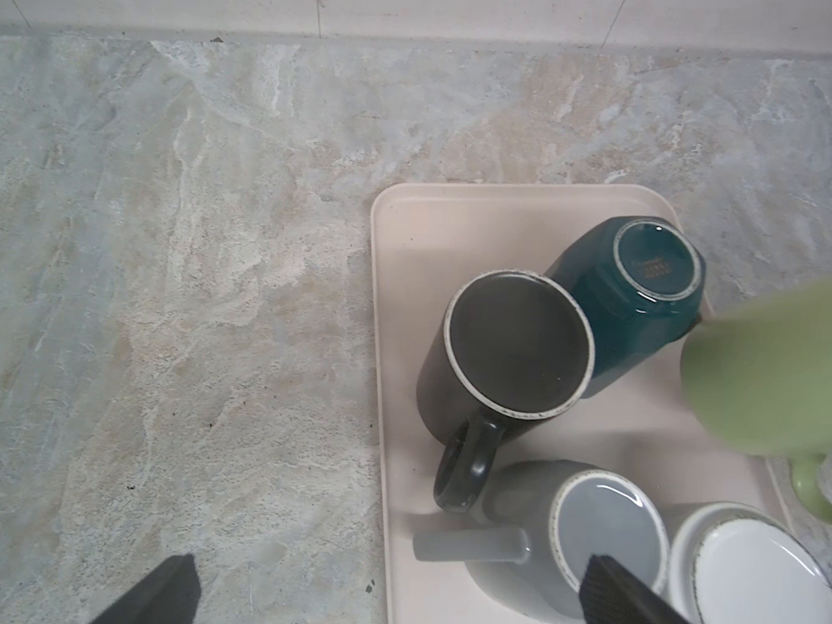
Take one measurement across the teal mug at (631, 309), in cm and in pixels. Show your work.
Real size ≈ 7.1 cm
Edges: (583, 234), (658, 350)
Size in pixels = √((658 − 583)² + (350 − 234)²) = 138 px
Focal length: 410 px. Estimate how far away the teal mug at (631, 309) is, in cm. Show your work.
Depth = focal length × real size / size in pixels = 410 × 7.1 / 138 = 21.1 cm
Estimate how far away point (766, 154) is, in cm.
40.9
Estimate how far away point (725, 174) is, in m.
0.394
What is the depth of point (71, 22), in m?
0.424
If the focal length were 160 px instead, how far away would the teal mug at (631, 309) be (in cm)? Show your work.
Depth = focal length × real size / size in pixels = 160 × 7.1 / 138 = 8.2 cm
